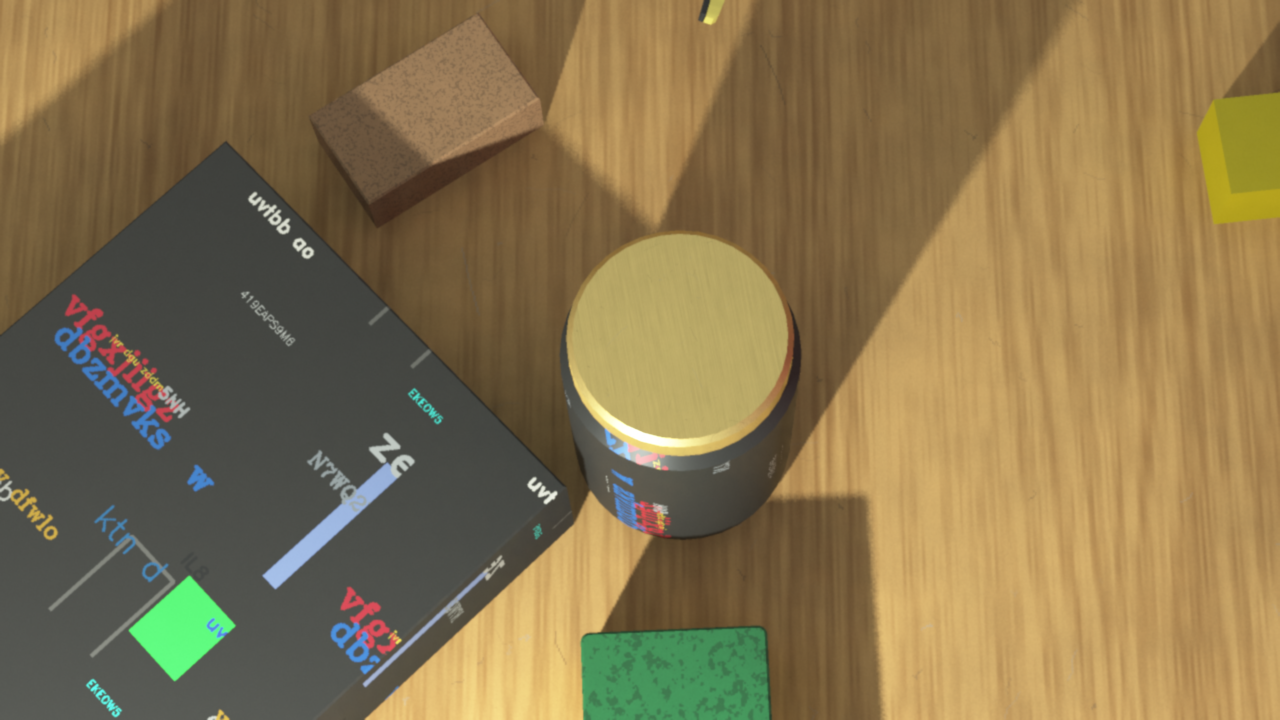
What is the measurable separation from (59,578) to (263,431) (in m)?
0.086

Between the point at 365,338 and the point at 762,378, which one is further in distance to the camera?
the point at 365,338

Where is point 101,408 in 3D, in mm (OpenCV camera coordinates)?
(-190, 17, 861)

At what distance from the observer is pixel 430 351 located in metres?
0.865

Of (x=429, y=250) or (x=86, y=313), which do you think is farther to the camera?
(x=429, y=250)

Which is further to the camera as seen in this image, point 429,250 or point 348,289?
point 429,250

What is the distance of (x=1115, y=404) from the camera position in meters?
0.912

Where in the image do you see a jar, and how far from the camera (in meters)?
(681, 383), 0.787 meters

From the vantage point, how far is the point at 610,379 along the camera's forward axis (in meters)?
0.788

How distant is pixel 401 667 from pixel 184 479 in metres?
0.101

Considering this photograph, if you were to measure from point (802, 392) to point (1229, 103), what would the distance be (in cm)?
19.2

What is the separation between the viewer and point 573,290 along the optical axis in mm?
931

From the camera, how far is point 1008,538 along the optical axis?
898 millimetres

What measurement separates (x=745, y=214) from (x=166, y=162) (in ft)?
0.740

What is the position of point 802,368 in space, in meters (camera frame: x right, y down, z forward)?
(0.061, 0.003, 0.919)

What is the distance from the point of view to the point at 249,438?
33.73 inches

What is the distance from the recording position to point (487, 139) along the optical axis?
3.047 ft

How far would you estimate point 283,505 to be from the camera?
84.9cm
